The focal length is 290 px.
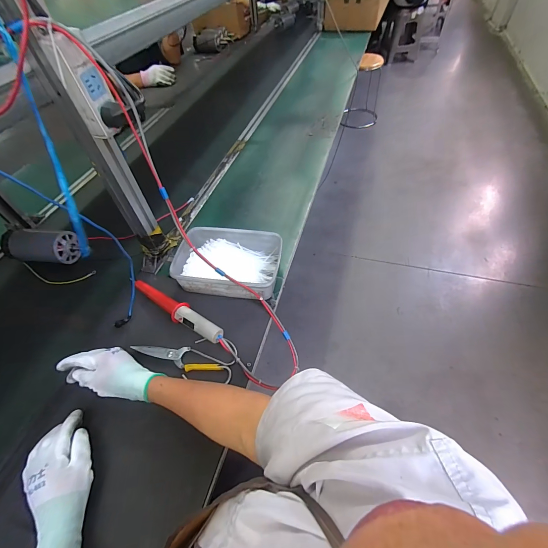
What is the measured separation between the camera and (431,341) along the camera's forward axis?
128.8 centimetres

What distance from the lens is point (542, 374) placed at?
1.15m

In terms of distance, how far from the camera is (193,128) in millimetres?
1125

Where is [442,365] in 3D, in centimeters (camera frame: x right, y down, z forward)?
(71.8, 38.9, 122.4)

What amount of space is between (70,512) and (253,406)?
281mm

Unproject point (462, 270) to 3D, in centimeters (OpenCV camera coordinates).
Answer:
(101.9, -1.7, 155.4)

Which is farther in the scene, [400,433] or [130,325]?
[130,325]

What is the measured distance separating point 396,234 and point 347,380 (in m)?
0.92

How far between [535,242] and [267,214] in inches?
70.26

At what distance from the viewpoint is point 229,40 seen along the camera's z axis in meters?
1.80

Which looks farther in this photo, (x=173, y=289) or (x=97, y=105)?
(x=173, y=289)

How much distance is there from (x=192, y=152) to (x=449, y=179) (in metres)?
1.89

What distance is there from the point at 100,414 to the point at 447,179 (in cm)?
238.0

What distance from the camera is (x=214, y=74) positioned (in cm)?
151.2

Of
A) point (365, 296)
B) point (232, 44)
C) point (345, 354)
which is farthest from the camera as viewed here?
point (232, 44)

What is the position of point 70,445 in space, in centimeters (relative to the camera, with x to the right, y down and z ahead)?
(-30.7, 25.9, 43.4)

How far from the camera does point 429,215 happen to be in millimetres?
1776

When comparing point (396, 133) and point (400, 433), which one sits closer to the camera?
point (400, 433)

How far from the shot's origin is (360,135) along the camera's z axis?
241.0 centimetres

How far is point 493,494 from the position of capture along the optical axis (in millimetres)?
162

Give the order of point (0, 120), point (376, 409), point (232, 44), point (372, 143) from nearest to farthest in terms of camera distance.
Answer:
point (376, 409) < point (0, 120) < point (232, 44) < point (372, 143)

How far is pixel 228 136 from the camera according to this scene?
3.534 ft

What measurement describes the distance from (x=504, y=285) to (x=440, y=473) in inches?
65.05
